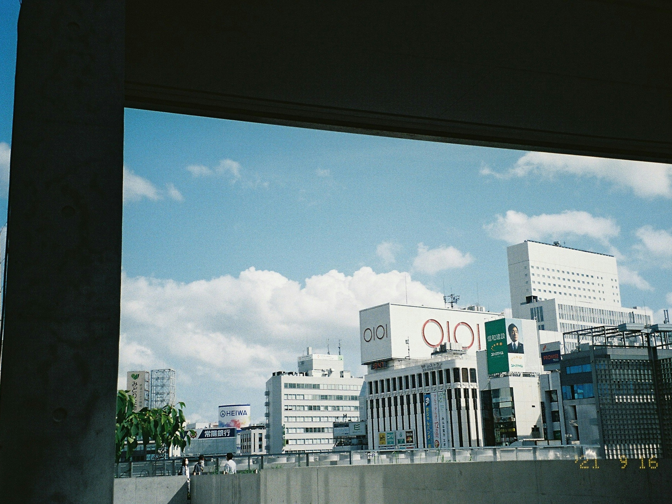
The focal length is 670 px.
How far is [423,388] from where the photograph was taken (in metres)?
71.1

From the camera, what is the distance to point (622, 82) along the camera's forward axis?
4.39 metres

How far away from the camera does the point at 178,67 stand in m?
3.91

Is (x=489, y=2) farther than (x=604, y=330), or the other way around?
(x=604, y=330)

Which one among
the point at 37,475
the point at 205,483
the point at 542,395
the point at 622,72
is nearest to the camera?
the point at 37,475

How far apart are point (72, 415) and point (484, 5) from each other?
2.77 m

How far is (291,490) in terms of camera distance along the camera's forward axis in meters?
11.7

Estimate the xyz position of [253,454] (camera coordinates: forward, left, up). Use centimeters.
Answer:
(1326, 162, -398)

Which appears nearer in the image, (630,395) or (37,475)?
(37,475)

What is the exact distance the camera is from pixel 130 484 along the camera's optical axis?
48.3ft

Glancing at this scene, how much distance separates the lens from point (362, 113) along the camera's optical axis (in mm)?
4694

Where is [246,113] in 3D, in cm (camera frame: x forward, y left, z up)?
(455, 60, 93)

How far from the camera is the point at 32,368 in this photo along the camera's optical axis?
1.93 meters

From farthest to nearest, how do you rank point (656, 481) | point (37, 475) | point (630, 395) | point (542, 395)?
point (542, 395), point (630, 395), point (656, 481), point (37, 475)

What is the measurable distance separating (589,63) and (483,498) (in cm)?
565

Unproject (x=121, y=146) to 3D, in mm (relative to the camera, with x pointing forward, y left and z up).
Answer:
(2189, 693, 343)

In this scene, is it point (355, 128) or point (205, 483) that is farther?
point (205, 483)

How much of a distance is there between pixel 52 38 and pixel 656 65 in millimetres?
3626

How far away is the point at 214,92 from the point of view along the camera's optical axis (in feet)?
14.0

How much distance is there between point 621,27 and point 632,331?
442 centimetres

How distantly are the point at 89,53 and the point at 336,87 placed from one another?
7.46 ft

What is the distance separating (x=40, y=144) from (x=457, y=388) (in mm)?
67988

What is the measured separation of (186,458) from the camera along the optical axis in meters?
16.7
